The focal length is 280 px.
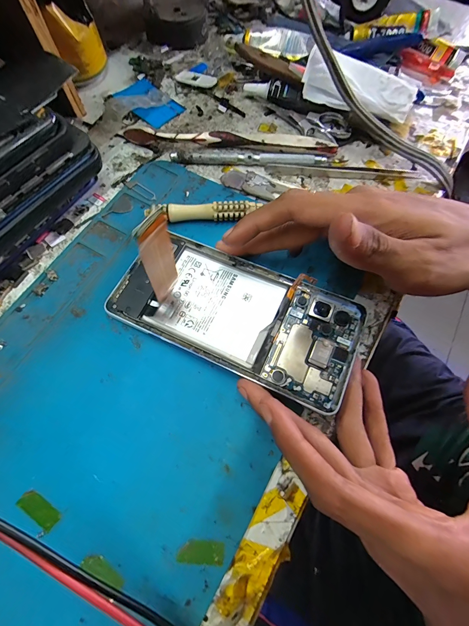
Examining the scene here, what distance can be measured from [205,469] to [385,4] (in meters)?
0.491

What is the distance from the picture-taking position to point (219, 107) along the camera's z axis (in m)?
0.269

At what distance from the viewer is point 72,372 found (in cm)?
17.7

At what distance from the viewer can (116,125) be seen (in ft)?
0.816

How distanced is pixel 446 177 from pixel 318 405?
0.223 m

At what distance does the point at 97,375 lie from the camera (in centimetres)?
17.7

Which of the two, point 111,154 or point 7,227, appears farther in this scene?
point 111,154

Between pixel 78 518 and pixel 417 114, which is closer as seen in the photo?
pixel 78 518

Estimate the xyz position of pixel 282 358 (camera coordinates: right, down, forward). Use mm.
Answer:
(28, 27, 166)

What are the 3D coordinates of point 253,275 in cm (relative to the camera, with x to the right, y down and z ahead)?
(1.3, -2.5, 18.9)

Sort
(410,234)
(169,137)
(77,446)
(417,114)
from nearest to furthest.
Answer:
(410,234)
(77,446)
(169,137)
(417,114)

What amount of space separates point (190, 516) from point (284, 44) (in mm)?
420

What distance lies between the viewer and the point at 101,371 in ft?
0.583

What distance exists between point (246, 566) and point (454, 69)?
0.463m

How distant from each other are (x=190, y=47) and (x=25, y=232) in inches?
10.61

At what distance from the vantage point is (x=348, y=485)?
0.110 meters

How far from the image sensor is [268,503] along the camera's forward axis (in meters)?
0.152

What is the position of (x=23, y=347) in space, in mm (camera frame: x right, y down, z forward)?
(-136, 22, 180)

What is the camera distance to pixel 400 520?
0.336 ft

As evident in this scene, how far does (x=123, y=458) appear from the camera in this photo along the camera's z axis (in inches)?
6.30

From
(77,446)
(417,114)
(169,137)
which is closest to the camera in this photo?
(77,446)

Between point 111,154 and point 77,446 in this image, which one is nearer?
point 77,446

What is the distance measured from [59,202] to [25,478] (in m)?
0.183
